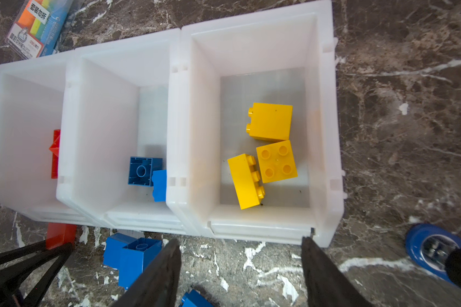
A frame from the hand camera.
Seen from the camera, which direction should I sweep my arm to get from the yellow brick seen at (269, 127) over to the blue brick seen at (158, 174): left or right? Answer in JSON. Answer: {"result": "left"}
If you edit the photo so the yellow brick seen at (269, 127) and the blue brick seen at (158, 174) trade places, would the yellow brick seen at (269, 127) then be on the right or left of the blue brick seen at (158, 174)? Answer in JSON. Answer: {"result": "left"}
